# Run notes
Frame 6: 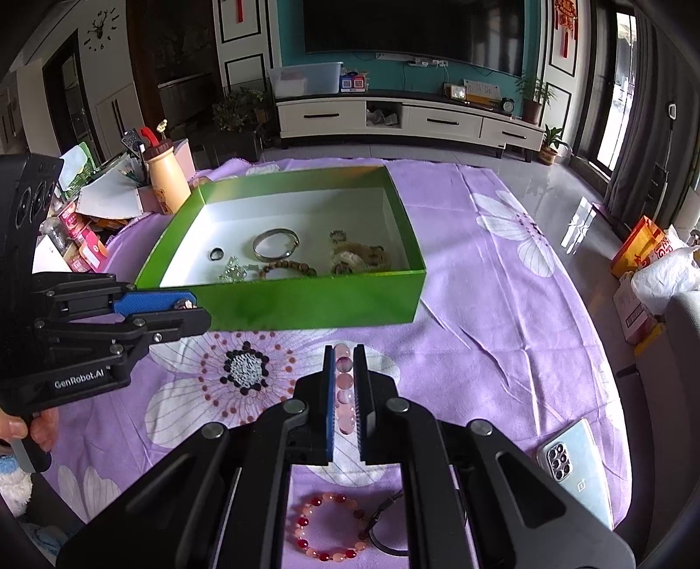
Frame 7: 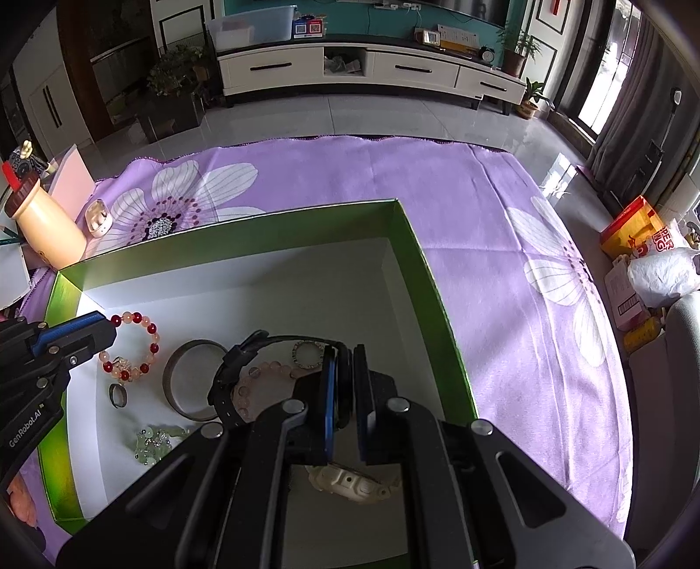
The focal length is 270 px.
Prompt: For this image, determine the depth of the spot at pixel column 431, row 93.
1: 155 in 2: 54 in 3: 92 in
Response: 2

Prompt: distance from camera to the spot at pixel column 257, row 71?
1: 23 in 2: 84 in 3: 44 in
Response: 3

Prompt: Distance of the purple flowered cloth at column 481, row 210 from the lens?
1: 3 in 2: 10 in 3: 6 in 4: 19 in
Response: 2

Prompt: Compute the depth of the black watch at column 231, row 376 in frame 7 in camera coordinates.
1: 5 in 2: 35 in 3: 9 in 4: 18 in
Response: 1

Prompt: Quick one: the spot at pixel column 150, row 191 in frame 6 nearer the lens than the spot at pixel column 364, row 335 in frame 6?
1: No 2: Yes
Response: 1

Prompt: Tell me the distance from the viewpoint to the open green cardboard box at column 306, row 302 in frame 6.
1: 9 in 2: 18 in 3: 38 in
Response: 1

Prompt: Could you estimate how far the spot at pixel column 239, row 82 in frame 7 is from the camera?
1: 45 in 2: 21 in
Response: 1

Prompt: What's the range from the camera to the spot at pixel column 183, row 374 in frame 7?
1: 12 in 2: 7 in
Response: 2

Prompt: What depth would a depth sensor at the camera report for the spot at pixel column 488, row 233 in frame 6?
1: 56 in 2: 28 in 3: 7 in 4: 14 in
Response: 4

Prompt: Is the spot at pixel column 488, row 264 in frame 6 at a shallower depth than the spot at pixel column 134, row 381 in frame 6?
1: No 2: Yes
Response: 1

